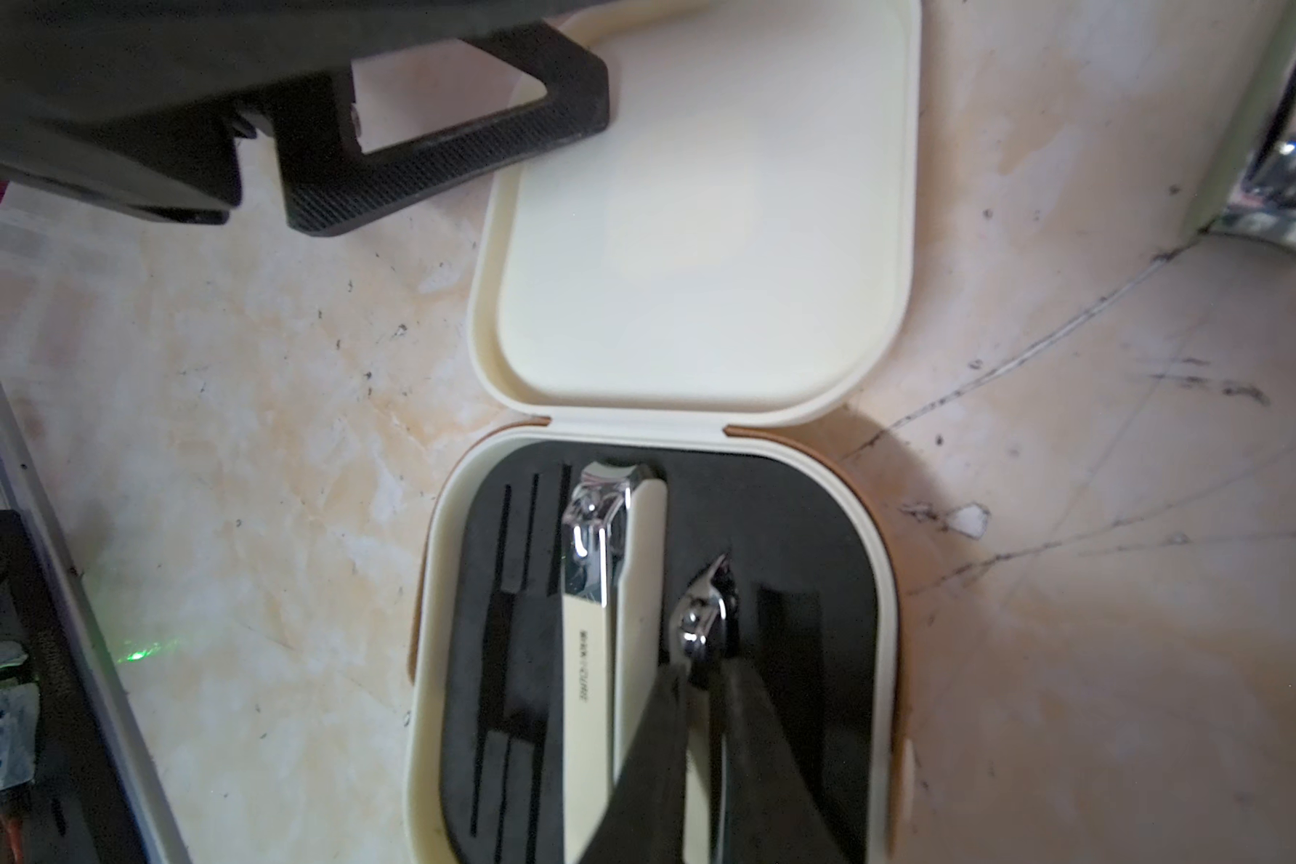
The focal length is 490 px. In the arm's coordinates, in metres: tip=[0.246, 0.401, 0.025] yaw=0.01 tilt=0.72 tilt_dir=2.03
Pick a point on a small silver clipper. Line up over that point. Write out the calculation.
Small silver clipper: pixel (705, 595)
Where the gripper would land: (698, 710)
Offset right in the picture: about 0.001 m
Offset up in the picture: about 0.020 m
Picture right, in the arm's axes = (cos(yaw), sin(yaw)) = (cos(0.01), sin(0.01)) = (1.000, 0.010)
Picture up, in the arm's axes = (-sin(yaw), cos(yaw)) = (-0.010, 1.000)
Move = offset right * picture right + offset up * picture up = 0.001 * (1.000, 0.010) + 0.020 * (-0.010, 1.000) = (0.001, 0.020) m
Target = tip + move = (0.246, 0.401) + (0.001, 0.020) = (0.247, 0.421) m
Distance to move = sqrt(0.001^2 + 0.020^2) = 0.02002 m
Lined up before the move (within 0.02 m)? 0.02002 >= 0.02, so no
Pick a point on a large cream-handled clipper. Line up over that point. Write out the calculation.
Large cream-handled clipper: pixel (589, 642)
Where the gripper would land: (698, 710)
Offset right in the picture: about -0.023 m
Offset up in the picture: about 0.010 m
Picture right, in the arm's axes = (cos(yaw), sin(yaw)) = (cos(0.01), sin(0.01)) = (1.000, 0.010)
Picture up, in the arm's axes = (-sin(yaw), cos(yaw)) = (-0.010, 1.000)
Move = offset right * picture right + offset up * picture up = -0.023 * (1.000, 0.010) + 0.010 * (-0.010, 1.000) = (-0.023, 0.010) m
Target = tip + move = (0.246, 0.401) + (-0.023, 0.010) = (0.223, 0.411) m
Distance to move = sqrt((-0.023)^2 + 0.010^2) = 0.025 m
Lined up before the move (within 0.02 m)? 0.025 >= 0.02, so no
